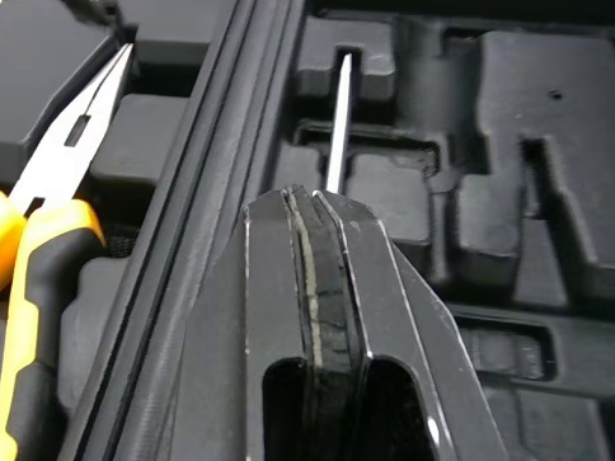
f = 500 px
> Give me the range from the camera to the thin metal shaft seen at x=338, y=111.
14.8 cm
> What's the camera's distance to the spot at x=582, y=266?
11.7 cm
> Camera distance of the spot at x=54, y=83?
14.2 cm
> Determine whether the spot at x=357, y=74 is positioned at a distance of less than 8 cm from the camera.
no
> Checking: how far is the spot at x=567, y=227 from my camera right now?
12.3 cm
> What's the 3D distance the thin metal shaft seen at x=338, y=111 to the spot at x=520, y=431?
9.5 cm
